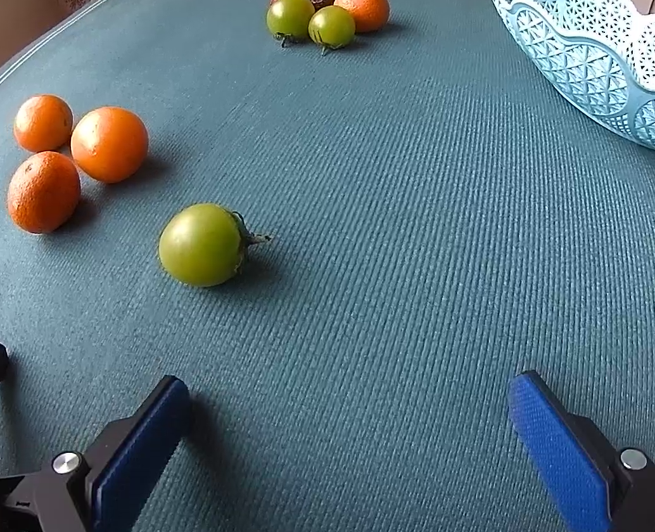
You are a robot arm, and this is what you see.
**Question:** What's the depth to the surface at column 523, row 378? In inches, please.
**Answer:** 3.8

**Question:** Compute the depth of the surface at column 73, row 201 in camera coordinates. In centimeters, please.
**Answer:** 15.5

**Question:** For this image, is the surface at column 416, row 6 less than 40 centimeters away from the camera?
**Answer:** yep

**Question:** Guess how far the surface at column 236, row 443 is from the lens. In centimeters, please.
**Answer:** 10.5

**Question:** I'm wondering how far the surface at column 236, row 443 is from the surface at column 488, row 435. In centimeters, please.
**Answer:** 7.4

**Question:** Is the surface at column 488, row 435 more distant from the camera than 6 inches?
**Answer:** nope

